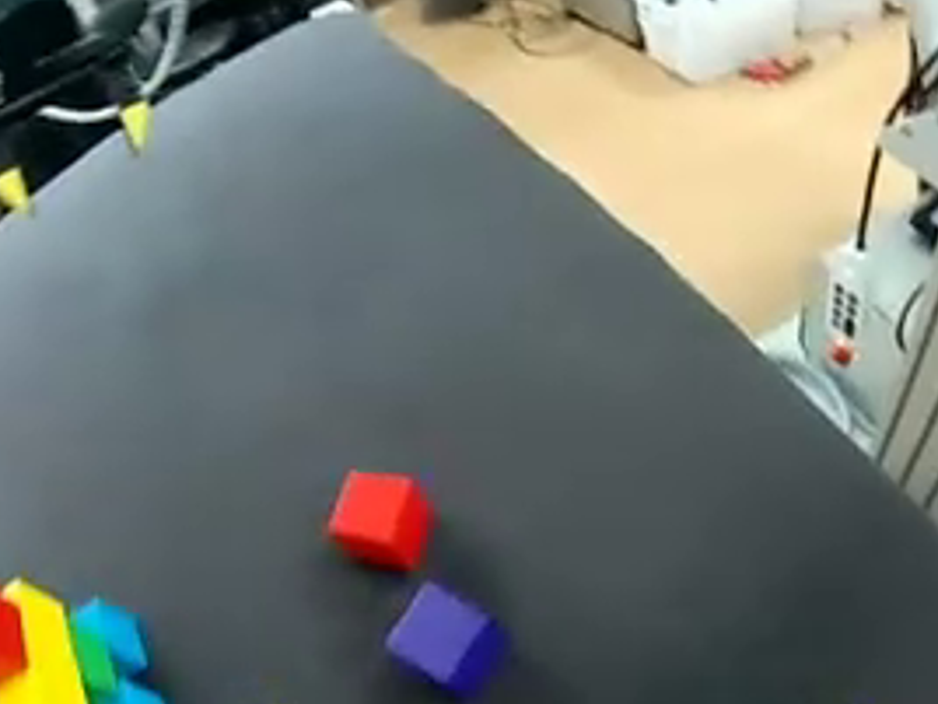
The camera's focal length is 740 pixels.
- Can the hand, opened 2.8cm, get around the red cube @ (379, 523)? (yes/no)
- No
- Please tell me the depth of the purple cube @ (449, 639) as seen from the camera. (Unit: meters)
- Close to 0.265m.
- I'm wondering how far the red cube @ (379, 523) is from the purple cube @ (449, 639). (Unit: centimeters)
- Around 6.1cm.
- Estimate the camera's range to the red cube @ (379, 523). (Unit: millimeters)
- Maybe 296mm.
